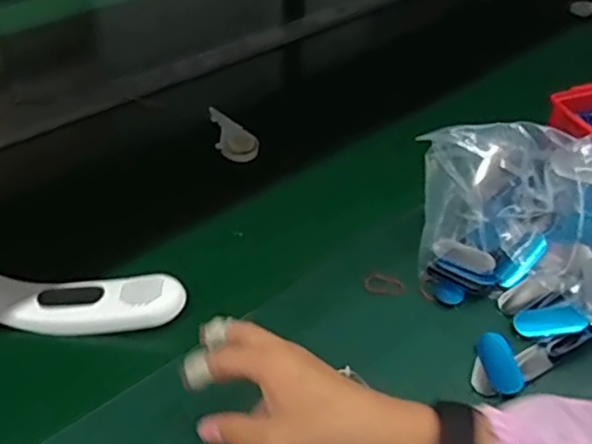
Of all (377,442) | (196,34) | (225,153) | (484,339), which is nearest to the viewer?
(377,442)

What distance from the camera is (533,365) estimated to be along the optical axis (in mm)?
553

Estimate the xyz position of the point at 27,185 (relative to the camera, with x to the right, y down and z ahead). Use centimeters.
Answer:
(-31.0, -4.2, 74.2)

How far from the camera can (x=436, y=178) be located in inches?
24.45

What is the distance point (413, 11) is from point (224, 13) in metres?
1.214

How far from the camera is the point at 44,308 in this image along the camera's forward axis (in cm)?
56.5

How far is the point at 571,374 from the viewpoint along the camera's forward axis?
54.4 centimetres

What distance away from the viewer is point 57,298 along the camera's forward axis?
0.570 meters

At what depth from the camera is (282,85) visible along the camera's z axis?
183.3 centimetres

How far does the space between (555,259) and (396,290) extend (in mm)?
142

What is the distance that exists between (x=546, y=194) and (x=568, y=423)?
25.8cm

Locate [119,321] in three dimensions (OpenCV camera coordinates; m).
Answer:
(-0.152, 0.085, 0.559)

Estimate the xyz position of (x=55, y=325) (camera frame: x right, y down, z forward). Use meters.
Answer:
(-0.208, 0.088, 0.558)

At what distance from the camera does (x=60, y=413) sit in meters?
0.705

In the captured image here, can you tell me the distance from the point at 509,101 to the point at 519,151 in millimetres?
1113

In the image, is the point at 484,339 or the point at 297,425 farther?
the point at 484,339

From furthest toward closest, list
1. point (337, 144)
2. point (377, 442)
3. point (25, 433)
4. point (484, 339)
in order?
point (337, 144) > point (25, 433) > point (484, 339) > point (377, 442)

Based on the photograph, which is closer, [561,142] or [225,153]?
[561,142]

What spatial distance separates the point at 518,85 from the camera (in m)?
1.562

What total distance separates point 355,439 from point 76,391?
17.71 inches

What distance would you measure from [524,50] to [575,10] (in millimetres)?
373

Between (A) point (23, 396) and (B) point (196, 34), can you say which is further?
(B) point (196, 34)

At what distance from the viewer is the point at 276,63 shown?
1803 millimetres
